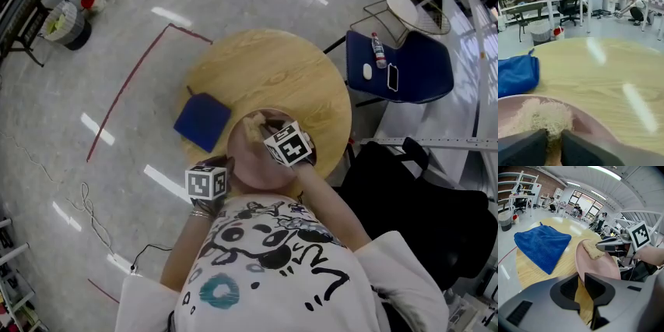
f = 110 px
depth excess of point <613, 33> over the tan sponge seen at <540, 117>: 227 centimetres.
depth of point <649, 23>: 298 centimetres.
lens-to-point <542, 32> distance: 165 centimetres.
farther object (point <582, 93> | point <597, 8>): Point <597, 8>.
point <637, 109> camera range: 18 centimetres.
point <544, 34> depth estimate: 168 centimetres.
